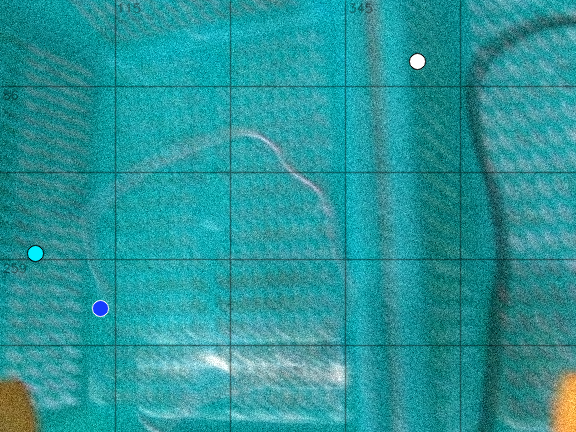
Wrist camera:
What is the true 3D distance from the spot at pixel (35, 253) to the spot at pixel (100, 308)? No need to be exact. About 6 cm
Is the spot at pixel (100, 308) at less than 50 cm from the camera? Yes
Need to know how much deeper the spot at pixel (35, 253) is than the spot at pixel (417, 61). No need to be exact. About 11 cm
